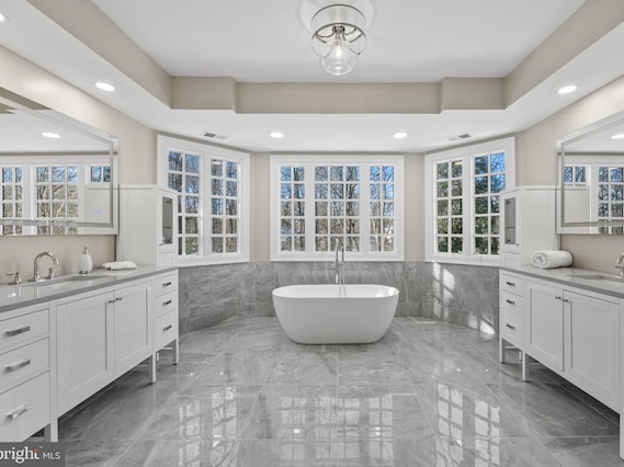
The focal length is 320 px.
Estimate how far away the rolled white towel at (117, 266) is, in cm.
284.8
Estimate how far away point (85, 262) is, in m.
2.659
